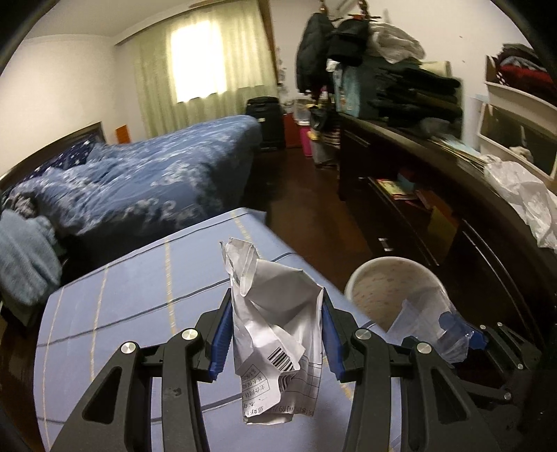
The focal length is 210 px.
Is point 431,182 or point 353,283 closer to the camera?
point 353,283

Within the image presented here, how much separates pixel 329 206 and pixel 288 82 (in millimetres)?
2103

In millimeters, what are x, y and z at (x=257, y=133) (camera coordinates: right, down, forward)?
(-145, -888, 1634)

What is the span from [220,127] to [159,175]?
0.77 meters

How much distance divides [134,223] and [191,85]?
2874 mm

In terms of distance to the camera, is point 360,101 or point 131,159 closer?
point 360,101

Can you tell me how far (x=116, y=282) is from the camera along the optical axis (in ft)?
1.05

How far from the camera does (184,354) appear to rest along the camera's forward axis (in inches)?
2.41

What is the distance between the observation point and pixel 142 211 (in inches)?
19.09

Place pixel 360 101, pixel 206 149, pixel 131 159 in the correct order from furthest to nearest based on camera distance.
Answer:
pixel 131 159
pixel 360 101
pixel 206 149

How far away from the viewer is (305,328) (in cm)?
10.0

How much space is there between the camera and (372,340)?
0.07m

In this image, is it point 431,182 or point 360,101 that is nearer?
point 431,182

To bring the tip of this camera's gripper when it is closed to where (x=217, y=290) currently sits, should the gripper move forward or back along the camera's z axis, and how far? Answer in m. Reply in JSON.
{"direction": "forward", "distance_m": 0.164}

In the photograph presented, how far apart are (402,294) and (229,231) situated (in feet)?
1.40

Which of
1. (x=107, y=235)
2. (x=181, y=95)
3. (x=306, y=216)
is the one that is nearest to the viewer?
(x=107, y=235)

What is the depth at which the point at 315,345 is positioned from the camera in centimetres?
9.5

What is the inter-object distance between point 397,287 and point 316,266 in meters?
0.58

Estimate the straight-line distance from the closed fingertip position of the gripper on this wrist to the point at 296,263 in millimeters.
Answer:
197

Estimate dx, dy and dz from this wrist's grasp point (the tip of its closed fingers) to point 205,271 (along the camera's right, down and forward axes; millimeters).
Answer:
(-111, 17, 199)

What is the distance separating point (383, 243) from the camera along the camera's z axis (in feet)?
2.62

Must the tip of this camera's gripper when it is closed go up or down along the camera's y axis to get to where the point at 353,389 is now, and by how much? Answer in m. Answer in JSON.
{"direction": "down", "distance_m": 0.119}

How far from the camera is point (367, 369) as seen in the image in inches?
2.13

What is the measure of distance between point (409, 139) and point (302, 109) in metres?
1.85

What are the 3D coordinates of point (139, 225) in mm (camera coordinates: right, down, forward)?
(-363, -37, 492)

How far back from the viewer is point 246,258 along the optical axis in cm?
10.8

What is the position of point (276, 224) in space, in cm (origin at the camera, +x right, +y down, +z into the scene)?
(1.1, -9.4, 133.6)
